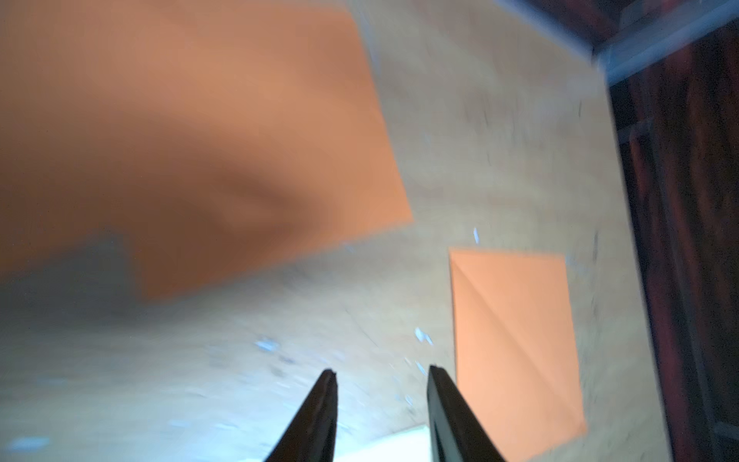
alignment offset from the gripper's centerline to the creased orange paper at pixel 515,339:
right 14 cm, down 13 cm
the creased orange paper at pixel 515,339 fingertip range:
24 cm
